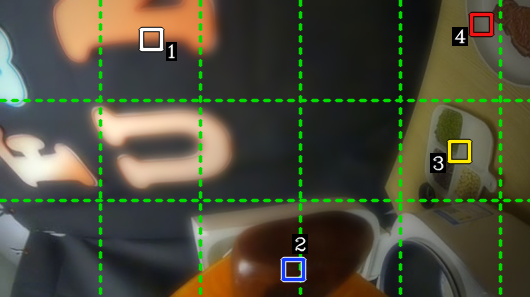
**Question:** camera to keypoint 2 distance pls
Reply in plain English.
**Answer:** In this image, the depth of keypoint 2 is roughly 7.8 centimeters.

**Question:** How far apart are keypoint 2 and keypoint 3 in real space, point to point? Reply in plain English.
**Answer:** The straight-line distance between keypoint 2 and keypoint 3 is 47.5 centimeters.

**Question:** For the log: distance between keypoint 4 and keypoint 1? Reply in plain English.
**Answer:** Keypoint 4 and keypoint 1 sit about 53.9 centimeters from each other.

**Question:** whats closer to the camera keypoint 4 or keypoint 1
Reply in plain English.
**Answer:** Of keypoint 4 and keypoint 1, the lower depth value goes to keypoint 4.

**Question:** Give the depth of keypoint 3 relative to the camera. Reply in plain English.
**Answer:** The estimated depth of keypoint 3 from the camera is 45.0 centimeters.

